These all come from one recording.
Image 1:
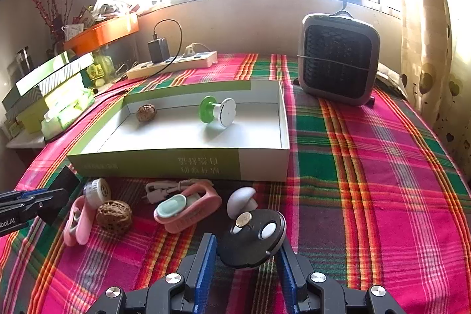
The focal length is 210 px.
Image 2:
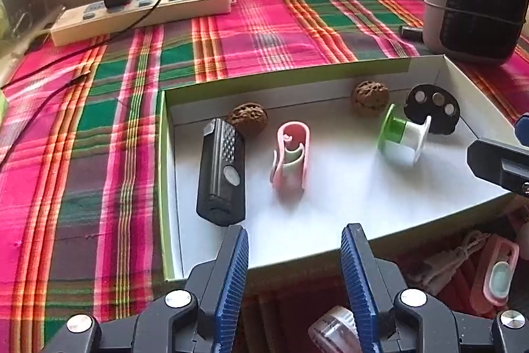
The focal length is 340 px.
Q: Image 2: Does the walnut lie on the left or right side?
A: Right
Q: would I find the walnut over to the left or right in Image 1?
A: Left
